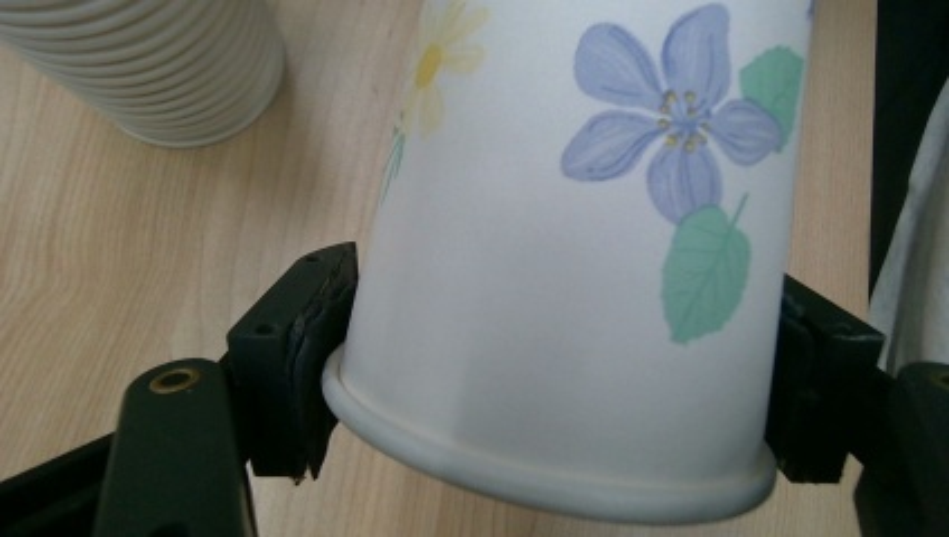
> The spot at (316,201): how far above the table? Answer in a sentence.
Relative to the table, the height of the spot at (316,201) is 0.0 centimetres.
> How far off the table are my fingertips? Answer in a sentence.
To bring its tips level with the table, the hand must descend 6.9 centimetres.
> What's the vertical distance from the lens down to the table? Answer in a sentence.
The camera is 17.8 centimetres above the table.
